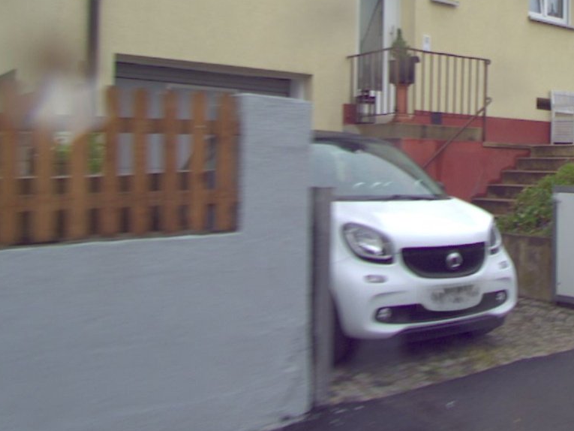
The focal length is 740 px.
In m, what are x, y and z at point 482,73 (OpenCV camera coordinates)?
(2.94, -2.06, 10.88)

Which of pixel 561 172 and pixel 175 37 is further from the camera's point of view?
pixel 175 37

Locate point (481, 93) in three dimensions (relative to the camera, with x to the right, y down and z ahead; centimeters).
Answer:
(292, -176, 1089)

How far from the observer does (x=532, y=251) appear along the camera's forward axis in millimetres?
7059

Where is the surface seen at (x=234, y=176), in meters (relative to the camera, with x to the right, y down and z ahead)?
(-0.25, -0.18, 3.77)

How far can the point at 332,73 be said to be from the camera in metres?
9.55

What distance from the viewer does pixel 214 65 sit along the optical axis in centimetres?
903

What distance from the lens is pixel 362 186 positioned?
18.1ft

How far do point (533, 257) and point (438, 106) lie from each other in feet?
12.3

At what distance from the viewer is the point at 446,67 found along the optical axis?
10387mm

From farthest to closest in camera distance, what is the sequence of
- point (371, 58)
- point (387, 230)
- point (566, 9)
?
point (566, 9), point (371, 58), point (387, 230)

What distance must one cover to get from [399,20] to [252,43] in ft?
8.40

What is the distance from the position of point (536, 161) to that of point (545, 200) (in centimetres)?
208

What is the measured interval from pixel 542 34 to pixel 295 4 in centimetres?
460

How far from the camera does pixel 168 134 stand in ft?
11.9

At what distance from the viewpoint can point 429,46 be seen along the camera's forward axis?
10.3 meters

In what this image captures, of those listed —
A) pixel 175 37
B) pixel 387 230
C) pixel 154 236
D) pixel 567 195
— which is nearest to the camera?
pixel 154 236

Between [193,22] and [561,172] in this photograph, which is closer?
[561,172]

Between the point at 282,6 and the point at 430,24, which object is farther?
the point at 430,24

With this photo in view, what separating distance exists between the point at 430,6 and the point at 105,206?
7.86 m

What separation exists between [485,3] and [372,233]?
706 centimetres

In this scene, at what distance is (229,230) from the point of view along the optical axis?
12.4 ft

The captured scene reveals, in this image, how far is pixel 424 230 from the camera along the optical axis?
4899 mm
